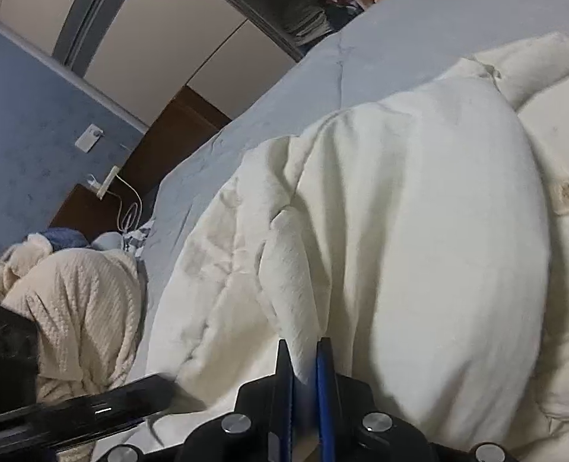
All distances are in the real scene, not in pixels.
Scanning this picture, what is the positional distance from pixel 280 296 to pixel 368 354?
1.66 inches

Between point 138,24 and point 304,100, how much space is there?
3.758 ft

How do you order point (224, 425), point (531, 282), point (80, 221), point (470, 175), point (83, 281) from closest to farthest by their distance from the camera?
1. point (224, 425)
2. point (531, 282)
3. point (470, 175)
4. point (83, 281)
5. point (80, 221)

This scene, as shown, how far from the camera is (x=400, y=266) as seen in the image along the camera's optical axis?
13.9 cm

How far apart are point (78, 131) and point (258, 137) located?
1.272 metres

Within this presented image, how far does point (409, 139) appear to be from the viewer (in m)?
0.172

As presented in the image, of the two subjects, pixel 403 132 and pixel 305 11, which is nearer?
pixel 403 132

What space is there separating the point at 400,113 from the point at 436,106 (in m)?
0.021

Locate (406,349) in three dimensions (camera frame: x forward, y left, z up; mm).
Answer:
(123, -44, -42)

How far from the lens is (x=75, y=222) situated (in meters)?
1.359

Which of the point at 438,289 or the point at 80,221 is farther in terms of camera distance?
the point at 80,221

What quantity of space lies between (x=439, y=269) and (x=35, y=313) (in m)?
0.754

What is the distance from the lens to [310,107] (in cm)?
65.6

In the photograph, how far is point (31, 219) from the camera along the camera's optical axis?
4.225 feet

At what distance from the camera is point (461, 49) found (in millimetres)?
376

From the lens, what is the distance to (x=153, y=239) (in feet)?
3.642

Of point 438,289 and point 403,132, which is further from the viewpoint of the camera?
point 403,132

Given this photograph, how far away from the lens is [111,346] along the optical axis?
2.279ft

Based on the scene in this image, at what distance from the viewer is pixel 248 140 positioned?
844mm

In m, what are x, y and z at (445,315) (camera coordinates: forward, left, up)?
(0.119, -0.057, -0.029)

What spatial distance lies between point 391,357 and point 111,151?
184.4 cm

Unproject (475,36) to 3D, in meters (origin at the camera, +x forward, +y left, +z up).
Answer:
(0.365, -0.231, 0.249)

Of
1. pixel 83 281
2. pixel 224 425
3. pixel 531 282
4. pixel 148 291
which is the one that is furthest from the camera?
pixel 148 291
